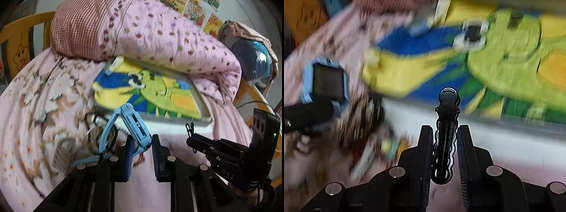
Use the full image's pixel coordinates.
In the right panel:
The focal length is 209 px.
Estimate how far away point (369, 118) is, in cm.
25.5
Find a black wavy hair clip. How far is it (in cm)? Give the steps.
Pixel: (447, 107)
Edges: (443, 184), (448, 87)
Size in the image = √((448 − 443)² + (184 − 87)²) = 97 px
Physical size ≈ 5.6 cm
Depth = focal length × physical size ÷ size in the image = 209 × 5.6 ÷ 97 = 12.1 cm
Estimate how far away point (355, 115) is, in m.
0.269
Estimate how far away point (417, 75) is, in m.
0.296
